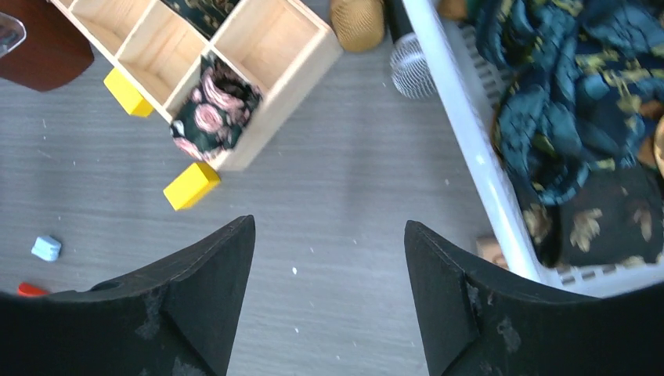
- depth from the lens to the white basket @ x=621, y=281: 10.8 inches
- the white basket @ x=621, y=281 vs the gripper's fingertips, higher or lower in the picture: lower
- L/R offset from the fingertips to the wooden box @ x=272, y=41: 2.4 inches to the left
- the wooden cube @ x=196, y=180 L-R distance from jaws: 5.4 inches to the left
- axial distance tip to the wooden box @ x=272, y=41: 9.9 inches
